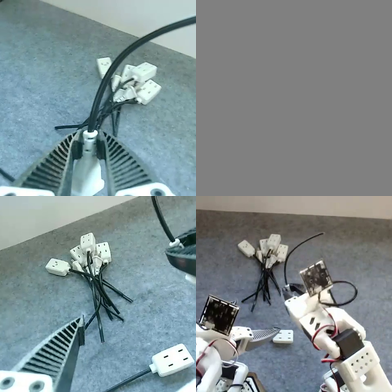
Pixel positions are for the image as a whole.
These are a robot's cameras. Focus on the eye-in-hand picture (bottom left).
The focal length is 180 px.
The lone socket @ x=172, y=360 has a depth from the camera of 24.9 cm.
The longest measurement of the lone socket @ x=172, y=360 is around 5.6 cm.
